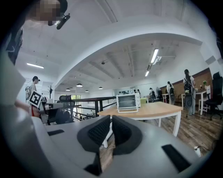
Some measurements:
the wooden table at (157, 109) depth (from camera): 0.55 m
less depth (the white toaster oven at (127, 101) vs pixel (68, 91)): the white toaster oven at (127, 101)
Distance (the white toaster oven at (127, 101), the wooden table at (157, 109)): 0.50 m
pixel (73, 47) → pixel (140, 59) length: 4.39 m
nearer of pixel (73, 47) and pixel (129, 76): pixel (73, 47)
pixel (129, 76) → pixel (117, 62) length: 2.92 m
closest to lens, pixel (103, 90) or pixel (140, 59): pixel (140, 59)
